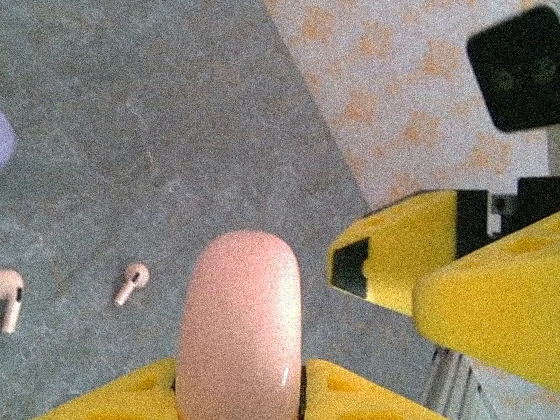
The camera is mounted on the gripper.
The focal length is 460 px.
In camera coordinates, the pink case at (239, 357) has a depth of 0.067 metres.
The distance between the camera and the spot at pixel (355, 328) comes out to 0.509 metres.
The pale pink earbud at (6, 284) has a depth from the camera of 0.226 metres.
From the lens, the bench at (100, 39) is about 0.369 metres away.
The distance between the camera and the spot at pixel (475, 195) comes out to 0.195 metres.
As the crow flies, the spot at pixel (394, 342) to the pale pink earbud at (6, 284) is 0.459 metres.
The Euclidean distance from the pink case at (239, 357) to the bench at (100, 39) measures 0.371 metres.
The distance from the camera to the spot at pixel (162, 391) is 0.076 metres.
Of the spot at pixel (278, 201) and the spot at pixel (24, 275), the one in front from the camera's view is the spot at pixel (24, 275).
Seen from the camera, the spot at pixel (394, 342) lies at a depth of 0.569 metres.
